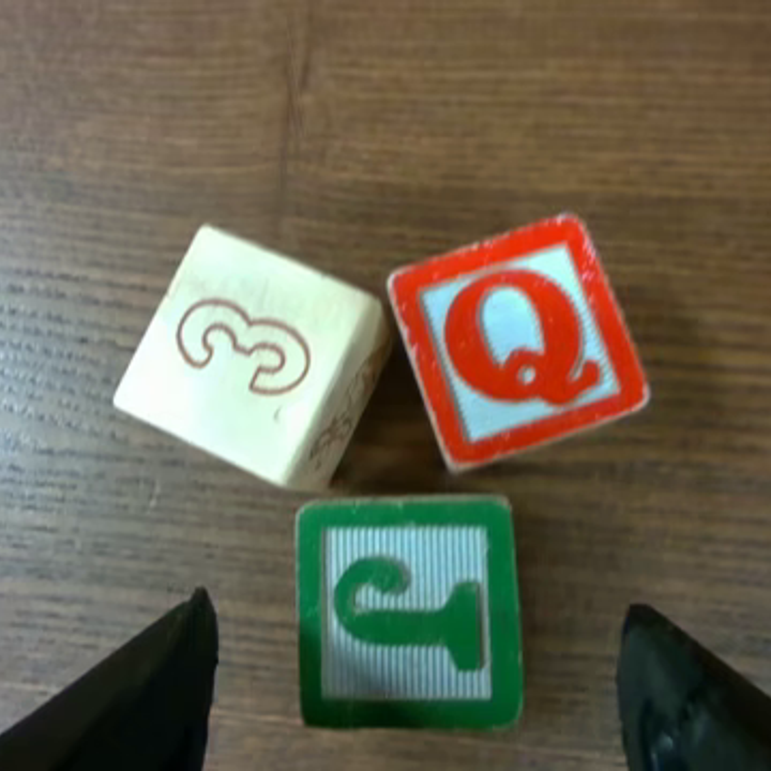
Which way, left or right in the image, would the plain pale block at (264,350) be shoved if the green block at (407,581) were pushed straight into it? left
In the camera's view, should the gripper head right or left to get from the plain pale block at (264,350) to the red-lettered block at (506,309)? right
